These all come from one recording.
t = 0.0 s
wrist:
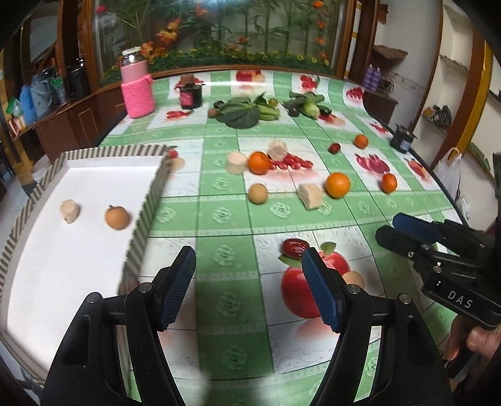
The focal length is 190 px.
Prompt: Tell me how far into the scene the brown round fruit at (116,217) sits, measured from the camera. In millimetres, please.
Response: 176 mm

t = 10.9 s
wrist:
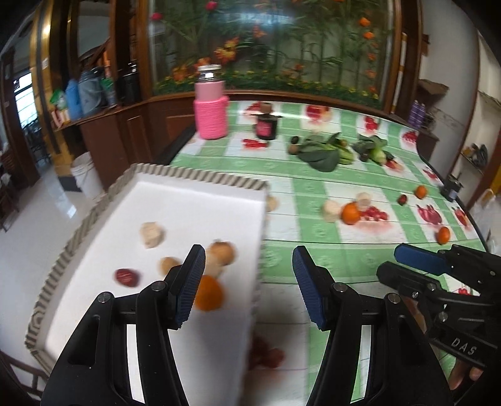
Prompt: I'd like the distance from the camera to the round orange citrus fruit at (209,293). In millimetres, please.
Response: 154 mm

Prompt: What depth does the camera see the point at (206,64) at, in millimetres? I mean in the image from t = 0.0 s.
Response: 1004 mm

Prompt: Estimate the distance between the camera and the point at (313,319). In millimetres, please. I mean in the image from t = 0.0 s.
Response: 143 mm

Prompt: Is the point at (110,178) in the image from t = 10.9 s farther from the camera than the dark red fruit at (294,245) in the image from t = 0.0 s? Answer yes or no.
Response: yes

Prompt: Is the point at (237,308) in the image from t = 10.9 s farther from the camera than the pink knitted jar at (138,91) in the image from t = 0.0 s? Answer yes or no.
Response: no

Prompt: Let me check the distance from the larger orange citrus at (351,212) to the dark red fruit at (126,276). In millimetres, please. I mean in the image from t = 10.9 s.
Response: 293 mm

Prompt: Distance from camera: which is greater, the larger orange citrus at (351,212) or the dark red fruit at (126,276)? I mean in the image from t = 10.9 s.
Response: the larger orange citrus

